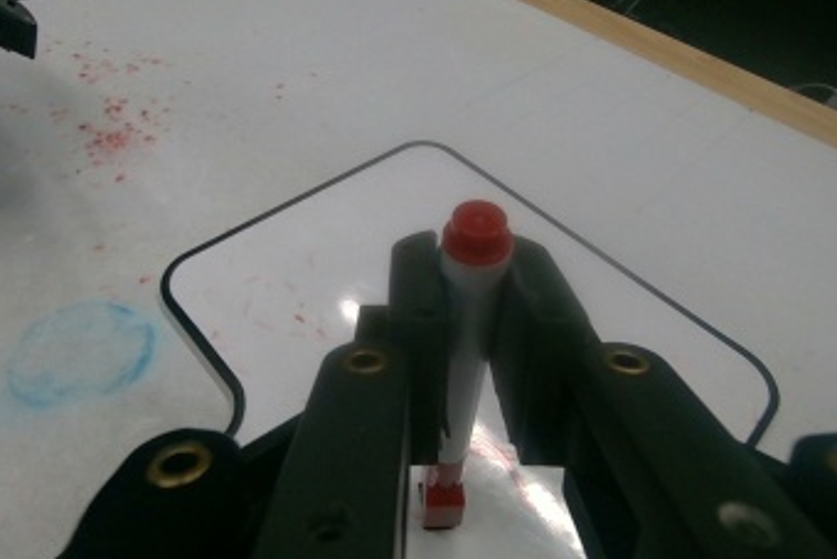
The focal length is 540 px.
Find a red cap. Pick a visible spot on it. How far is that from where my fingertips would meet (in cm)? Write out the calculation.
Where the fingertips would meet: at (462, 294), depth: about 11.2 cm
Red cap: at (476, 235), depth: about 8.6 cm
Ahead = object depth - fingertip depth = 8.6 - 11.2 = -2.6 cm
Right of the fingertips: about 0.0 cm
Down from the fingertips: about -1.1 cm
Distance = sqrt(ahead^2 + right^2 + down^2) = sqrt((-2.6)^2 + 0.0^2 + (-1.1)^2) = 2.8 cm
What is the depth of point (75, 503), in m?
0.162
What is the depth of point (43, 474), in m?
0.166
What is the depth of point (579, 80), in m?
0.359
